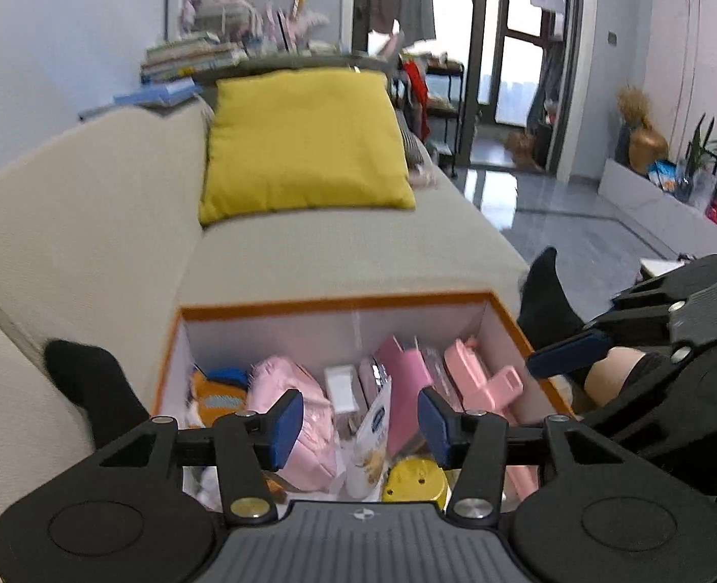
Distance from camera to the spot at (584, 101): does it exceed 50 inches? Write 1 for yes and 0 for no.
1
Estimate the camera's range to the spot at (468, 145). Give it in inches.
approx. 98.2 inches
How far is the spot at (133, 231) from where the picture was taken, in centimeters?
approx. 48.0 centimeters
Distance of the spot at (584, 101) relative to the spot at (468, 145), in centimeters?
approx. 104.0 centimeters
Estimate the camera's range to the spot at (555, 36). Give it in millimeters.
approx. 2877 millimeters
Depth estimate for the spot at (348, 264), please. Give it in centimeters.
approx. 61.8 centimeters
